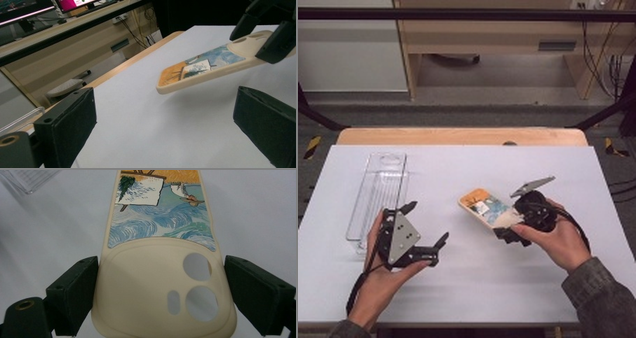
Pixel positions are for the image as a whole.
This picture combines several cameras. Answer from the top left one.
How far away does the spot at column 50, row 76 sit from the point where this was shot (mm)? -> About 1257 millimeters
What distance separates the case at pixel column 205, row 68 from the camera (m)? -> About 0.196 meters
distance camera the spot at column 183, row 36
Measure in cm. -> About 53.8 centimeters
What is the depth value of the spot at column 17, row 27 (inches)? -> About 59.4 inches
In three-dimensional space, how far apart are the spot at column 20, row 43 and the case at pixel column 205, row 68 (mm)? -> About 1350 millimeters
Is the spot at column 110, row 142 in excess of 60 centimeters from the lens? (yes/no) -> No
